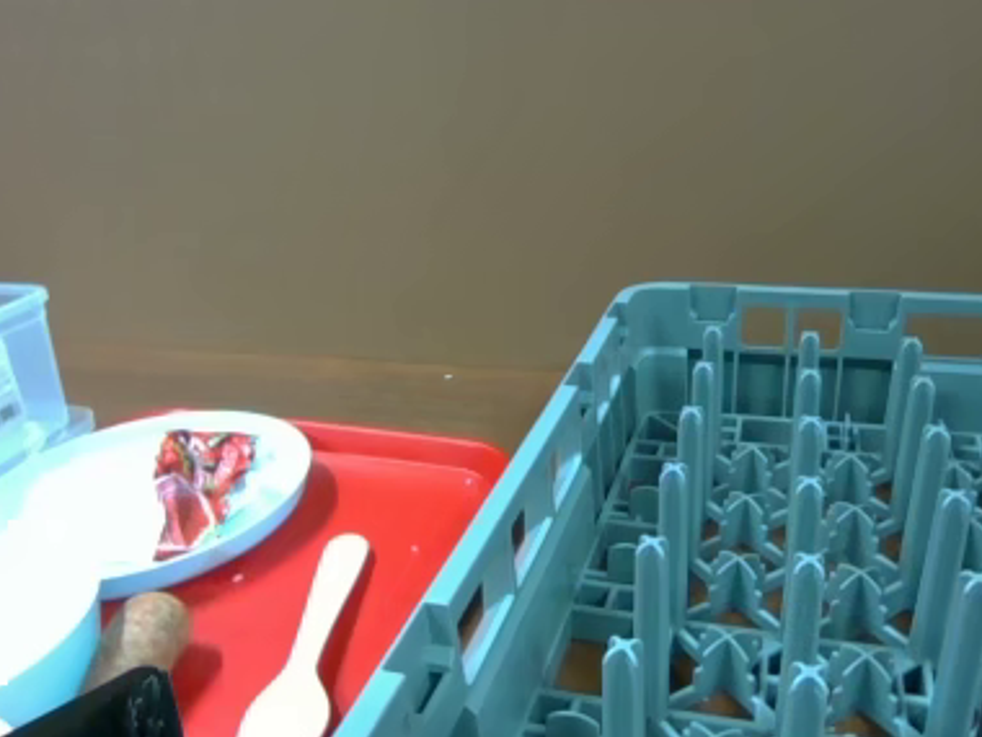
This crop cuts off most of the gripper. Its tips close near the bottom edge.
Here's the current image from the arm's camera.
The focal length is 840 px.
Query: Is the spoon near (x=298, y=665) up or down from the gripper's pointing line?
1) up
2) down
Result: 2
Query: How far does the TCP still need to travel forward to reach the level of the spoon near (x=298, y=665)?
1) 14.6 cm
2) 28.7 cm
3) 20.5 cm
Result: 3
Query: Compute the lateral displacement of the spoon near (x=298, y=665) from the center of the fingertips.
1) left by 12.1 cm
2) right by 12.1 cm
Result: 1
